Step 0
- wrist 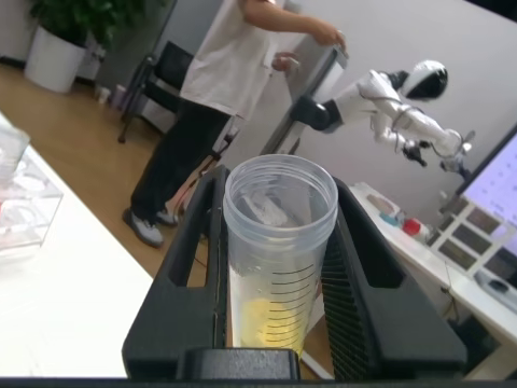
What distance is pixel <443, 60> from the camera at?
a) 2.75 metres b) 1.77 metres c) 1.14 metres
a

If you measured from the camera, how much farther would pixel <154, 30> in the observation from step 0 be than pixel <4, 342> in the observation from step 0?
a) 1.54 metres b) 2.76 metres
b

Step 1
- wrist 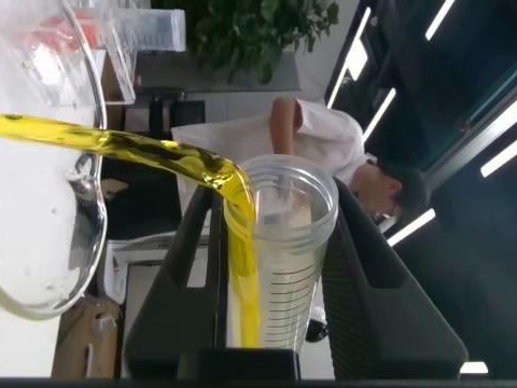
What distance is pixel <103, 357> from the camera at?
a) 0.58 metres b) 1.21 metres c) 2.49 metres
c

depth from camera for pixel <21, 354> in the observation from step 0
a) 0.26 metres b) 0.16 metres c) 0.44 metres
a

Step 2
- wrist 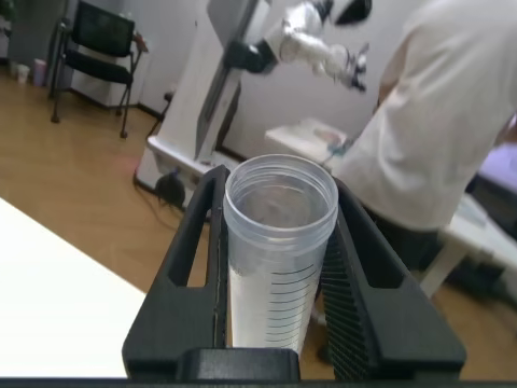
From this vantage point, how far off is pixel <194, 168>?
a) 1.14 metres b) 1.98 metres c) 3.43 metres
b

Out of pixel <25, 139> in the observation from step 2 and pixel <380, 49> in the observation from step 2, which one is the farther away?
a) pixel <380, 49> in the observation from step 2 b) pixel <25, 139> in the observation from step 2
a

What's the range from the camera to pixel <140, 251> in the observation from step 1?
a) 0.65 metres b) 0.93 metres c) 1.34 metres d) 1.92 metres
d

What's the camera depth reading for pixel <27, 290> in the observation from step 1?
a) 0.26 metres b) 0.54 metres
a

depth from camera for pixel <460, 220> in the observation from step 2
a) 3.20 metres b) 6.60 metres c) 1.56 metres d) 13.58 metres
c

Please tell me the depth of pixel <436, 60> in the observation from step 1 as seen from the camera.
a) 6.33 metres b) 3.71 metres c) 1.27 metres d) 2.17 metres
b

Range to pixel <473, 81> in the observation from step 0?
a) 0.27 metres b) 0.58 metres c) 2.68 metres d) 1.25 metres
c

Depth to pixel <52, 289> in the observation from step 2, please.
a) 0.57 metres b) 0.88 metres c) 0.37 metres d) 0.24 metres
c

